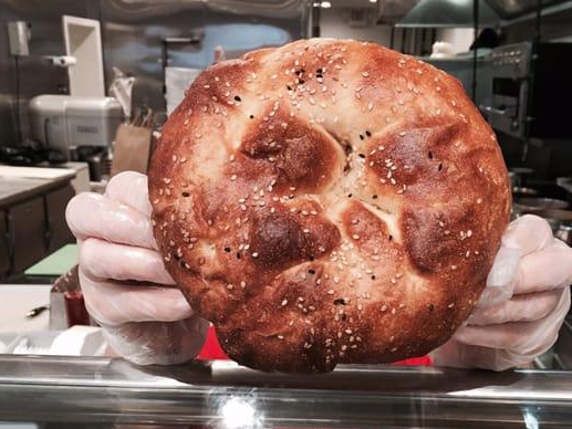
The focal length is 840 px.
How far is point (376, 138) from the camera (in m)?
0.52
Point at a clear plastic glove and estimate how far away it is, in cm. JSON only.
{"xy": [132, 276], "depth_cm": 55.8}
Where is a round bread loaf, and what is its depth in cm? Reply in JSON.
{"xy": [329, 205], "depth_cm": 52.6}
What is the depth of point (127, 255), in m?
0.56
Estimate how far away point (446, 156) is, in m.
0.52
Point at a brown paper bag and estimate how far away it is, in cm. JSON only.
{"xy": [132, 147], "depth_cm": 132.8}
